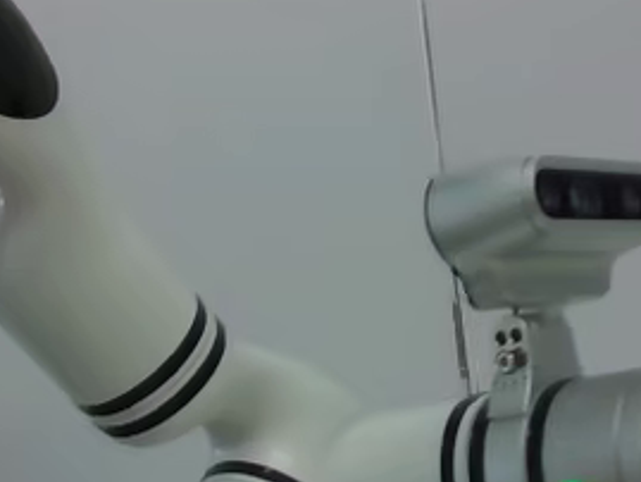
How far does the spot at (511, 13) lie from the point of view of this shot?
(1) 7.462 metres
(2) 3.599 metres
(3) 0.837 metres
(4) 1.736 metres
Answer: 3
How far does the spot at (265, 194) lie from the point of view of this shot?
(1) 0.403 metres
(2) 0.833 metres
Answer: 2
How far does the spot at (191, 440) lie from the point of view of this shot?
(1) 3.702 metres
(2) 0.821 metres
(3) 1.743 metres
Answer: 2
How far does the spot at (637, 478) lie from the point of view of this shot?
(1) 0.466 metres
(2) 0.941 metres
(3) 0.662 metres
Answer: 1
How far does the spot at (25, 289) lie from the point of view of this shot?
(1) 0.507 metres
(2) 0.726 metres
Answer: 1
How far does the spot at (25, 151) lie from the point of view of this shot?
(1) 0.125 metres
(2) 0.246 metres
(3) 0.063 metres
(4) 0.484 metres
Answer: 4
